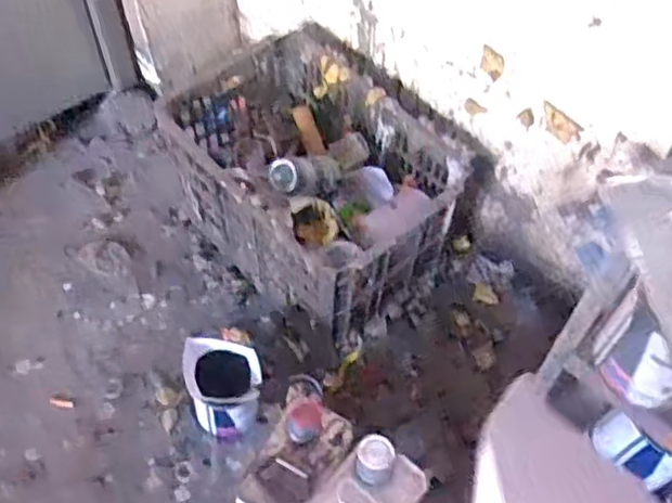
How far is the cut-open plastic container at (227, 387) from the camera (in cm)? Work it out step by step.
Endpoints: (223, 338), (223, 438)
Real size ≈ 16.2 cm
Size in pixels = 438 - 338 = 100 px
Focal length ≈ 710 px
Distance from the camera = focal length × real size / size in pixels = 710 × 16.2 / 100 = 115.0 cm
